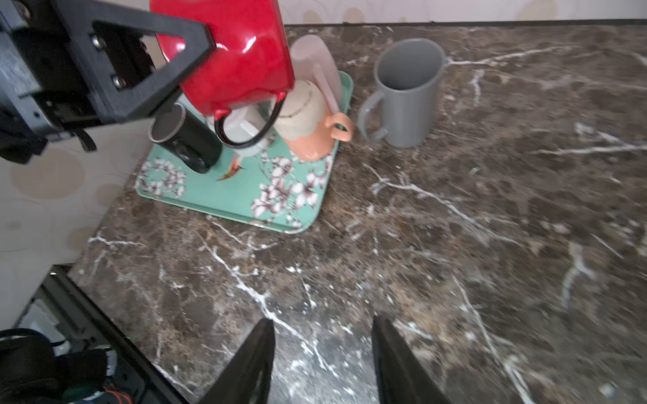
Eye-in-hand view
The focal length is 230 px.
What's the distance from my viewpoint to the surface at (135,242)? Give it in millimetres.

about 469 millimetres

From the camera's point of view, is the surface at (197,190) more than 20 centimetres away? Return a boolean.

true

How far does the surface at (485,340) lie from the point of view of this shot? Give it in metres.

about 0.251 metres

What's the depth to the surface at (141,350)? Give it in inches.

about 14.8 inches

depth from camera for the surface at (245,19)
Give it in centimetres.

about 15.4 centimetres

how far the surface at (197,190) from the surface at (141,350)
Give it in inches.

about 10.7 inches

